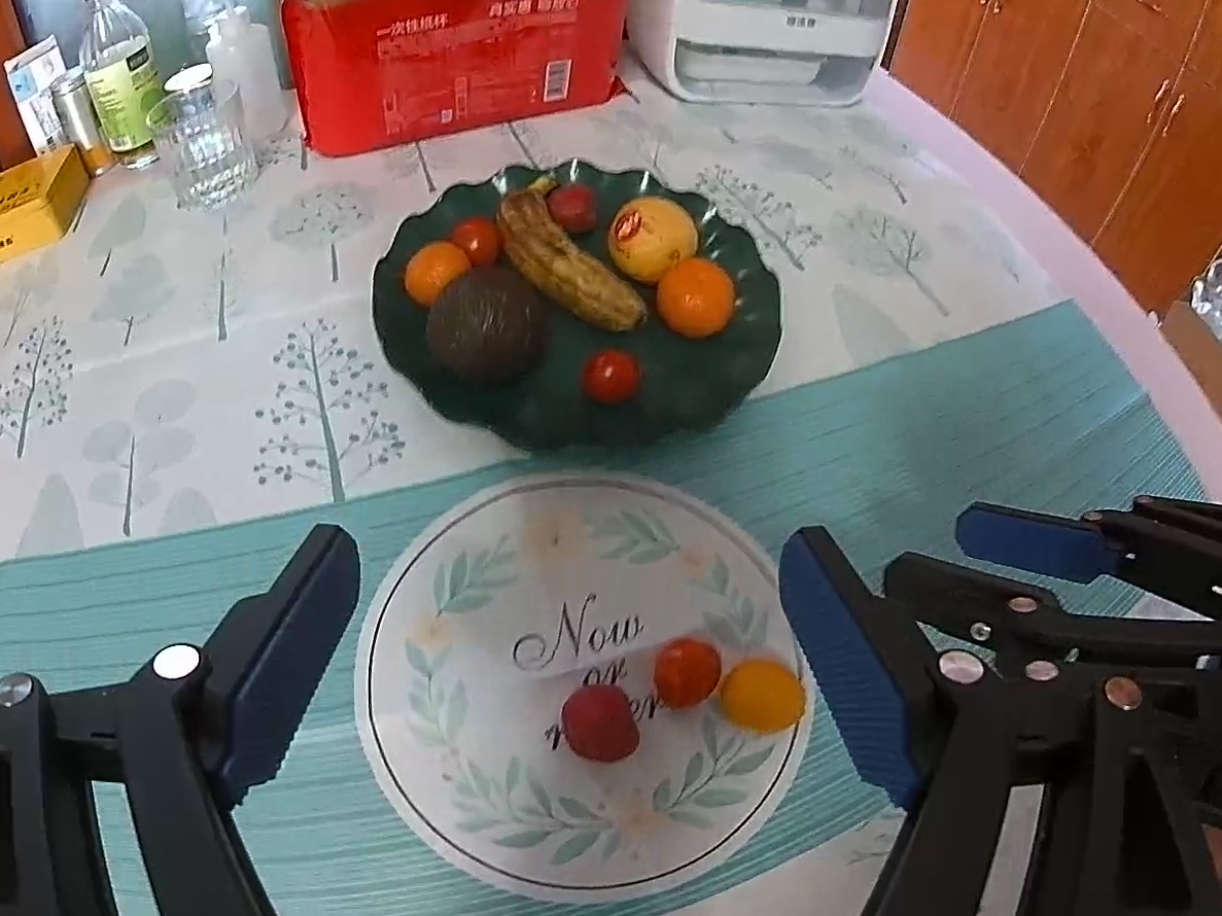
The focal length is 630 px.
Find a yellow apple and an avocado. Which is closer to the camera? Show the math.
Yellow apple: at (652, 237), depth ~ 36.0 cm
Avocado: at (486, 320), depth ~ 30.6 cm
Compare the depths: 30.6 < 36.0
Closer to the camera: avocado
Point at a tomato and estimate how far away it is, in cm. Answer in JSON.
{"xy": [688, 670], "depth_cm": 23.3}
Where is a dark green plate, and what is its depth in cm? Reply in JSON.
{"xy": [709, 411], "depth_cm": 31.7}
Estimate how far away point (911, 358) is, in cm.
37.2
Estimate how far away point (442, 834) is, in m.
0.203
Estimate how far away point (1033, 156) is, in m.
1.500
